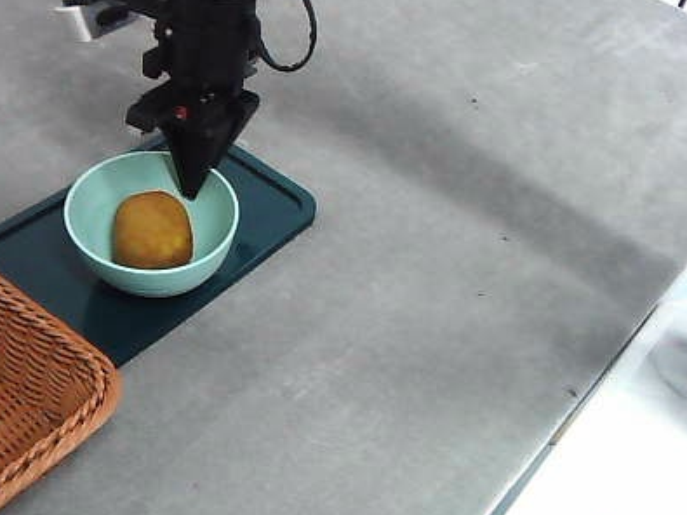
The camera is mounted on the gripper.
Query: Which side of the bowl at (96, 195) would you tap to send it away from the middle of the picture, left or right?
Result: Right
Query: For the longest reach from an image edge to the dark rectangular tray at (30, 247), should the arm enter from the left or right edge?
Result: Right
